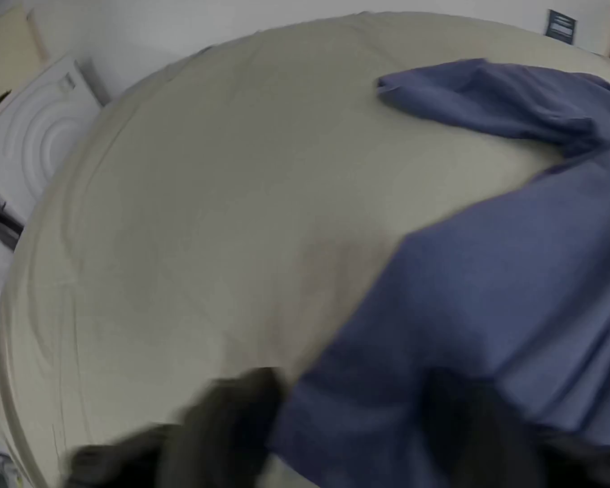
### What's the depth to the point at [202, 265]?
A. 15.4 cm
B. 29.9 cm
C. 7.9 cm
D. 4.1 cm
A. 15.4 cm

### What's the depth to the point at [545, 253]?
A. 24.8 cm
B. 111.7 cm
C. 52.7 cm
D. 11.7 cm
D. 11.7 cm

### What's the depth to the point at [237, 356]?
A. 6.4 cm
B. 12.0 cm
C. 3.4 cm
B. 12.0 cm

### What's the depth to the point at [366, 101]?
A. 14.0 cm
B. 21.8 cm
B. 21.8 cm

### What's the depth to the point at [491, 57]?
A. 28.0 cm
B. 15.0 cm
A. 28.0 cm

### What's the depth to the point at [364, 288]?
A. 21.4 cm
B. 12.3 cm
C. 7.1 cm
B. 12.3 cm

